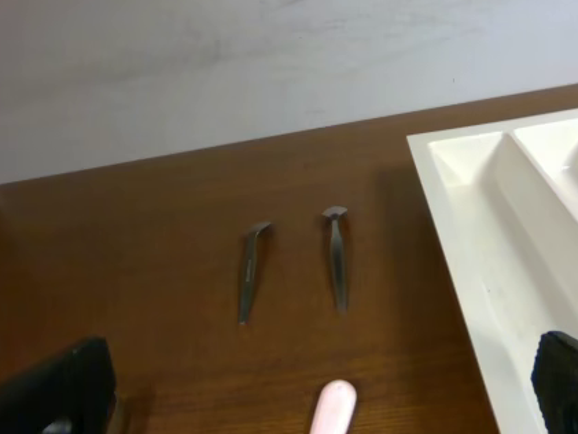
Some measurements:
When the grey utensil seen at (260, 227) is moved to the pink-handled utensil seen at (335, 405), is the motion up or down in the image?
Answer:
Down.
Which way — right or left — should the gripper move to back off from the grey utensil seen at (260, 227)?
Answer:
Right.
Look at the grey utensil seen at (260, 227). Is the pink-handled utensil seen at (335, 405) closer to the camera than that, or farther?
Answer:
Closer.
